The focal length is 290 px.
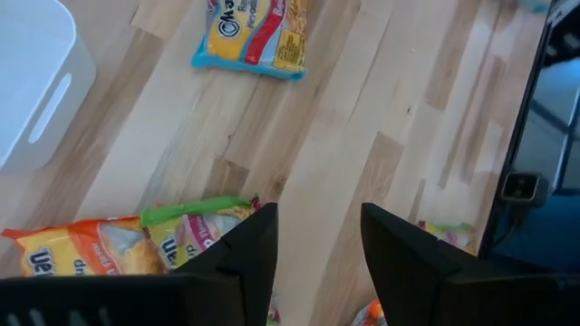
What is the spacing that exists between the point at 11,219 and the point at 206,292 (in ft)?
1.024

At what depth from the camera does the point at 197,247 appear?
26.1 cm

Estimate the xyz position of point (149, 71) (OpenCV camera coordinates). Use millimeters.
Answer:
(-144, -95, 291)

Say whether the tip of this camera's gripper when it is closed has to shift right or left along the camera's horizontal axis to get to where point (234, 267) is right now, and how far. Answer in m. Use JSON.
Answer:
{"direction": "left", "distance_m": 0.022}

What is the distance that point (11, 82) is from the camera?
0.250 m

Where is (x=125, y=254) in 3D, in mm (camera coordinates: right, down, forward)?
(-142, 75, 246)

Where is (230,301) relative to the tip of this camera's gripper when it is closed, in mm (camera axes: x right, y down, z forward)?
(-21, 5, -58)

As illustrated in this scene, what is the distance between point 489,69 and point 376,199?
0.941 feet

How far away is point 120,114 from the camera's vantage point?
28.1 cm

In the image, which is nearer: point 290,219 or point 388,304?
point 388,304

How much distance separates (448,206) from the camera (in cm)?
41.6

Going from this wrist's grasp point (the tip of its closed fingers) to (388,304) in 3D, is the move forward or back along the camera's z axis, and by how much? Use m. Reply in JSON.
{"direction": "back", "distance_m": 0.027}

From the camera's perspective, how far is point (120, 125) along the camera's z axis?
0.281 meters

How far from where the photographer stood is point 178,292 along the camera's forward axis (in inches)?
1.37

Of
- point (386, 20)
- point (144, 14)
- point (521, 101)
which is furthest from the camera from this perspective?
point (521, 101)

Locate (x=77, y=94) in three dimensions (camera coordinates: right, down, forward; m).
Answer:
(-0.186, -0.062, 0.251)

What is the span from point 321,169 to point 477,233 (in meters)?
0.272

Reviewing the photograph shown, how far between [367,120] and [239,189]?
183 mm

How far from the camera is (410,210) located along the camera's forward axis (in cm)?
39.4

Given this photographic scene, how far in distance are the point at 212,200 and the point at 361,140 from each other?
7.70 inches

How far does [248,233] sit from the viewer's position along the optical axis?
0.260 feet

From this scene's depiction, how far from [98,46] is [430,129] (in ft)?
1.327

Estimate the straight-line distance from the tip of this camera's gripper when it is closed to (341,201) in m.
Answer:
0.255

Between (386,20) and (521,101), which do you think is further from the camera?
(521,101)

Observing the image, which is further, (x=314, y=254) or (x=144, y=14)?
(x=314, y=254)

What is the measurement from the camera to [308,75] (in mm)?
349

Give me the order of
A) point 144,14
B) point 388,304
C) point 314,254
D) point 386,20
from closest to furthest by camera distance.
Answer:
point 388,304 < point 144,14 < point 314,254 < point 386,20
